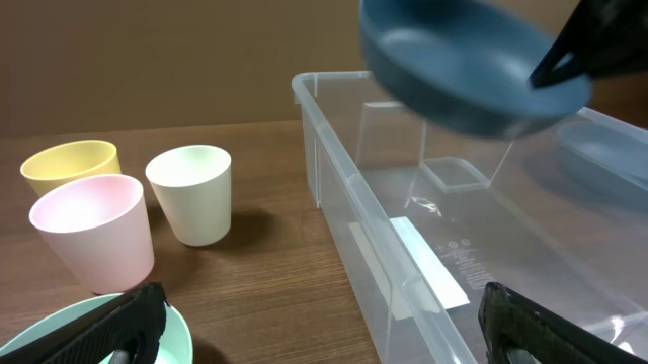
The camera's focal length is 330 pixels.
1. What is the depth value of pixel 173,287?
29 centimeters.
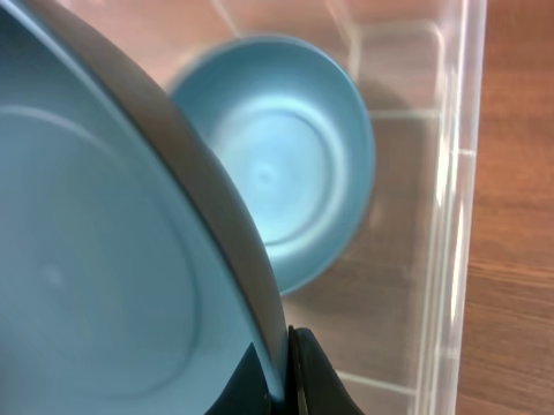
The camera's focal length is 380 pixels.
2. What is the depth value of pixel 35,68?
10 centimeters.
